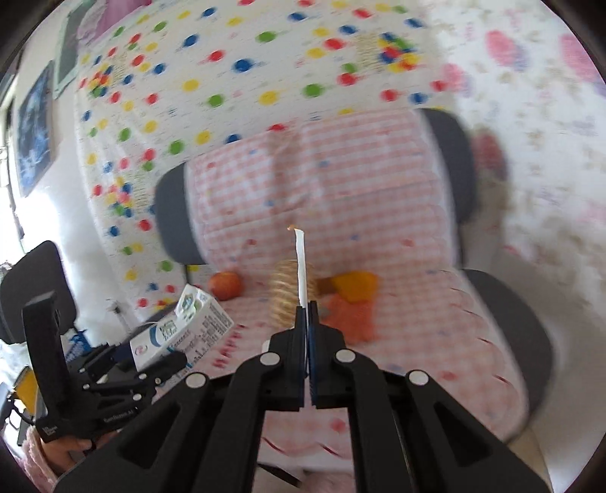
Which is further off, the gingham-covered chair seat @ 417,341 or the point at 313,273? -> the point at 313,273
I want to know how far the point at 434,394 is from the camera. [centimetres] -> about 5.3 centimetres
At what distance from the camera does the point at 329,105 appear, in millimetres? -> about 543 millimetres
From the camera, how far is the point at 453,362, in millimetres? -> about 240 millimetres
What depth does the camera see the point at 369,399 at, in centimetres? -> about 5.5 centimetres
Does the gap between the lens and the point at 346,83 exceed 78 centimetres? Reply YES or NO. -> NO
